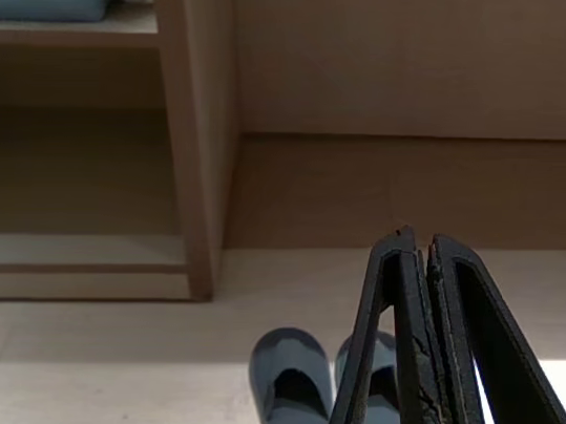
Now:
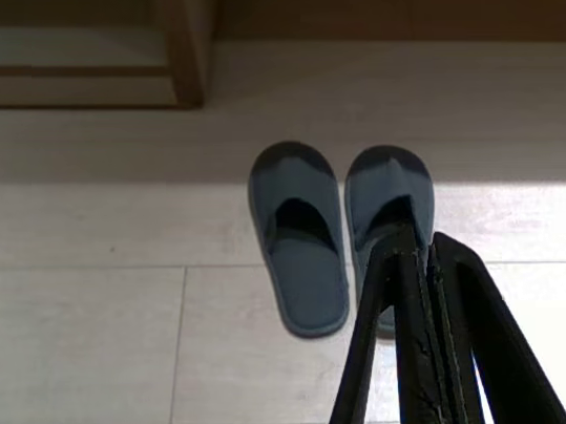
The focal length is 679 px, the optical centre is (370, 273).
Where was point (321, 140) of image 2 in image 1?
[315, 326]
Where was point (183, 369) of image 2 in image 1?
out of view
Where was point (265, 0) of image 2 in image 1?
[268, 219]
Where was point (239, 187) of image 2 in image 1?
[242, 365]
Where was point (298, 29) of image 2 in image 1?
[296, 241]
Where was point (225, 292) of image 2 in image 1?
out of view
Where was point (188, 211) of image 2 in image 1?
[195, 385]
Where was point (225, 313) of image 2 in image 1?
out of view
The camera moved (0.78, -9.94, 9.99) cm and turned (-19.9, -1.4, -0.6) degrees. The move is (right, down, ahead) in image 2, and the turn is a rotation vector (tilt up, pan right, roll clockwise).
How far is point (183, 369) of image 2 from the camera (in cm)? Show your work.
Same point in image 1: out of view, so can't triangulate
Depth ≈ 74.0 cm
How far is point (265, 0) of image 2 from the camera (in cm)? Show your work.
Same point in image 1: (268, 219)
Lens distortion: small
Without the rotation = (268, 219) rotated by (19.9, 1.4, 0.6) degrees = (278, -36)
Disparity in y = -36 - 0 = -36 px
Pixels from centre = -36 - 273 = -309 px
Depth = (focal length * move down - pixels from centre * move ahead) / disparity = (679 * (-9.94) - (-309) * 9.99) / (-36) = (-6749.26 - (-3086.91)) / (-36) = -3662.35 / (-36) = 101.7 cm
